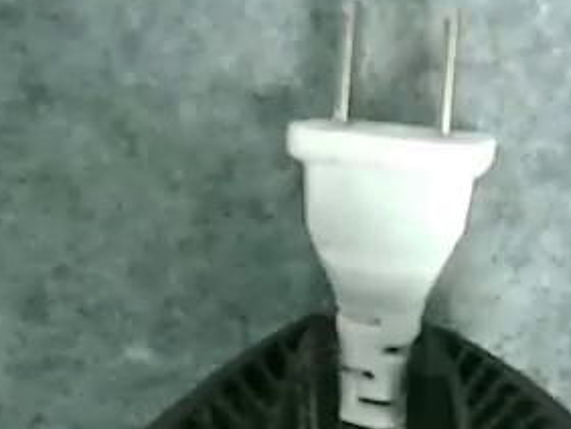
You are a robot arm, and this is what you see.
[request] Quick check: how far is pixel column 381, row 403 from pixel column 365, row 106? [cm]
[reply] 4.5
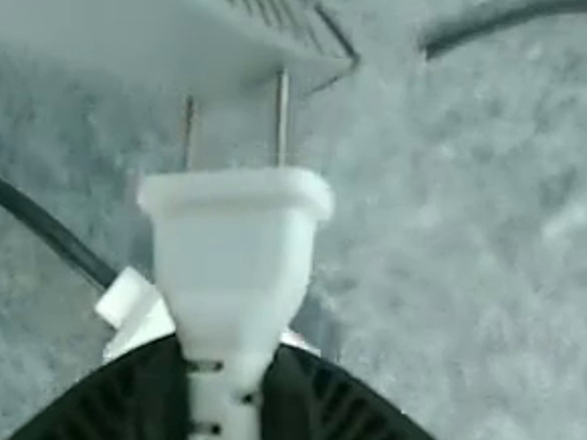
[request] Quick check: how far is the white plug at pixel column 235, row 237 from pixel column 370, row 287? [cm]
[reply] 10.8
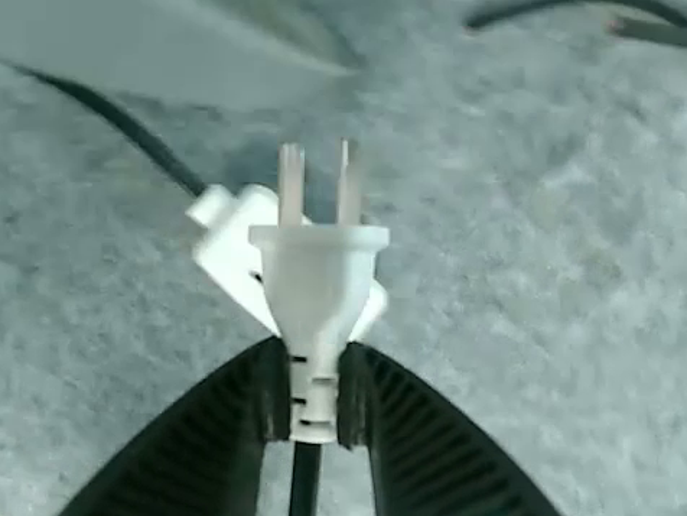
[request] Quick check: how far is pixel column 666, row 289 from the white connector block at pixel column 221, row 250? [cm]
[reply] 14.1
